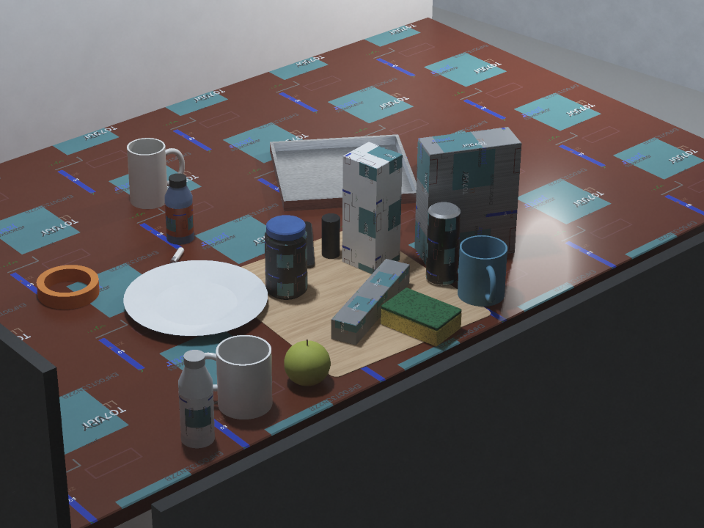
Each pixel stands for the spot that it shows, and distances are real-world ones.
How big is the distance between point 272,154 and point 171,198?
34.8cm

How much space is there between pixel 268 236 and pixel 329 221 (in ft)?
0.521

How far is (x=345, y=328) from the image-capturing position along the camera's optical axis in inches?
109.58

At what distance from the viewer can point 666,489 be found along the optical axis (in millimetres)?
2901

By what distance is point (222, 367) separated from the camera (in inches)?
101.94

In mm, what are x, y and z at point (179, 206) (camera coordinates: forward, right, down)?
(3022, -293, -98)

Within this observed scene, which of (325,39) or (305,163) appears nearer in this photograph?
(305,163)

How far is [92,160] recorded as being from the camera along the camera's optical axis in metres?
3.329

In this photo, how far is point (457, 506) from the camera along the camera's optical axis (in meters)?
2.518

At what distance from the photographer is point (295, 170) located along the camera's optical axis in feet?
10.806

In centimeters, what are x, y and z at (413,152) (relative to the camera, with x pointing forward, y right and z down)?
(336.8, 11.7, -21.1)

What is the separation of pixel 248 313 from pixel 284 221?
160 millimetres

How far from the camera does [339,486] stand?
2.318 meters

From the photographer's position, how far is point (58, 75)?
3.324 meters

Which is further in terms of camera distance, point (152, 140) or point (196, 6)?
point (196, 6)

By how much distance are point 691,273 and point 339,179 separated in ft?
2.640

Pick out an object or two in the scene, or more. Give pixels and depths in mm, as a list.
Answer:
- can [443, 243]: 2901 mm
- plate [195, 298]: 2900 mm

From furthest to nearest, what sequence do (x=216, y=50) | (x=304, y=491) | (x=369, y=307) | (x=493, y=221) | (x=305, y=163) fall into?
(x=216, y=50), (x=305, y=163), (x=493, y=221), (x=369, y=307), (x=304, y=491)
